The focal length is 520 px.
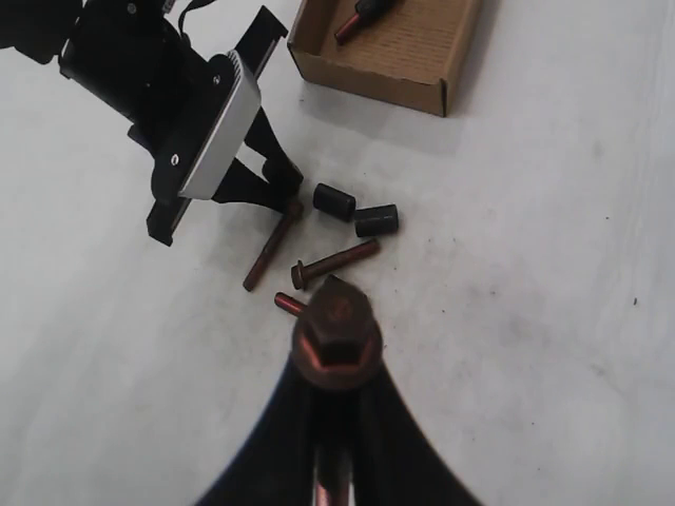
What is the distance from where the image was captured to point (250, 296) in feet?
1.374

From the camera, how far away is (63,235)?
500mm

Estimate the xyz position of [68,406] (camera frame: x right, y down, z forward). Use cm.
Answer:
(-21.8, 14.1, 43.3)

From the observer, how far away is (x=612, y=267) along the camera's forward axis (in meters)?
0.352

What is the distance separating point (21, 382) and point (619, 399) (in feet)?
1.504

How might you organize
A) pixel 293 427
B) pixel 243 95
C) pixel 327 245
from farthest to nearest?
pixel 327 245
pixel 243 95
pixel 293 427

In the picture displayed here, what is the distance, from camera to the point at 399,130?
435 millimetres

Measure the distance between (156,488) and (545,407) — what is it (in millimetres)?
276

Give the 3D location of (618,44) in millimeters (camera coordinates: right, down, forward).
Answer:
(213, -142, 407)

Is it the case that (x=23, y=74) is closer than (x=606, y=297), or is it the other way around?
(x=606, y=297)

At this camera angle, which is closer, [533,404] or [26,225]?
[533,404]

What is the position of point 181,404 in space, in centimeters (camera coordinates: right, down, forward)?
(-11.8, 13.1, 40.5)

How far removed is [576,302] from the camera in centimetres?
35.0

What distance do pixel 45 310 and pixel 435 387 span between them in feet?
1.134

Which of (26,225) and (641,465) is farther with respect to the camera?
(26,225)

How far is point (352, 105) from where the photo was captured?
457mm

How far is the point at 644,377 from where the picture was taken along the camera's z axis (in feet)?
1.061

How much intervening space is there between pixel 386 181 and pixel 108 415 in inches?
11.23

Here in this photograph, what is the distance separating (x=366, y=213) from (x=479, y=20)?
7.92 inches

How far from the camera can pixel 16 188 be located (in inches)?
21.33

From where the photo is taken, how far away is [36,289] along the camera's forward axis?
48.6 cm

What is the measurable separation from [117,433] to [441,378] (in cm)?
25.1

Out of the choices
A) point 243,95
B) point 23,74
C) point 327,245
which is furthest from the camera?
point 23,74
